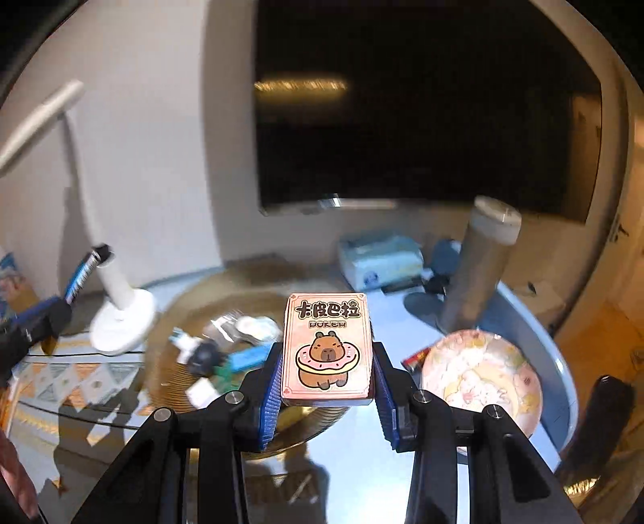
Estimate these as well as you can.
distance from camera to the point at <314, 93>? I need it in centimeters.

Depth: 21.7 centimeters.

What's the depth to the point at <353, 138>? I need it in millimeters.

Roughly 258 millimeters.

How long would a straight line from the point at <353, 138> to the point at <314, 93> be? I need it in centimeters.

It's about 7.3 centimeters.

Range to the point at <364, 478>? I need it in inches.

7.6 inches.

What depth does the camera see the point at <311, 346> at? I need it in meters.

Approximately 0.113 meters.

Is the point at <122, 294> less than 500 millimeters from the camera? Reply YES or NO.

YES

